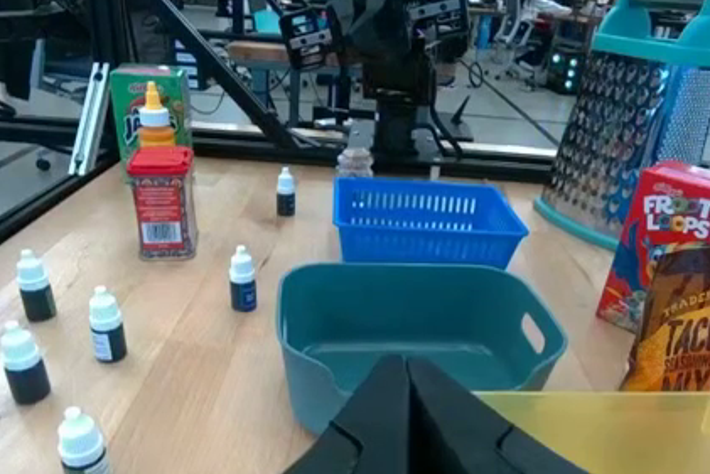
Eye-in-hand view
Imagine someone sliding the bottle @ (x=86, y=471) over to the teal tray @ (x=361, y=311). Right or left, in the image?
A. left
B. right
B.
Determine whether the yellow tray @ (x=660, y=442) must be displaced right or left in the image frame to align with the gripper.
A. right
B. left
B.
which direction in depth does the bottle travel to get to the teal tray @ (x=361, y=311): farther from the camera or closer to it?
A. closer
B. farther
B.
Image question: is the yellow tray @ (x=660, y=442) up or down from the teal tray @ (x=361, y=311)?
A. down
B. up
A.
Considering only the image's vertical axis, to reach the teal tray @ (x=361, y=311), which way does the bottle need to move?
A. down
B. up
B.
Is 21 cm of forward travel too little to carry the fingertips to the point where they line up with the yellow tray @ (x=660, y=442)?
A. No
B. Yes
A.
